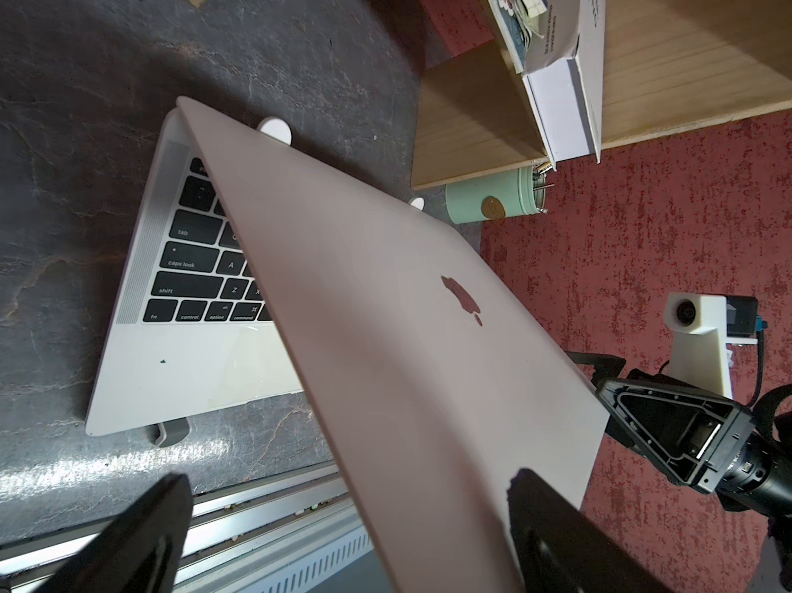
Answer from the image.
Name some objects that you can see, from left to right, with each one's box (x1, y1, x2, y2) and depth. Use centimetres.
- white round object: [257, 117, 292, 146]; 19.4 cm
- green cup: [445, 166, 546, 224]; 59.8 cm
- white book: [523, 0, 605, 165]; 28.6 cm

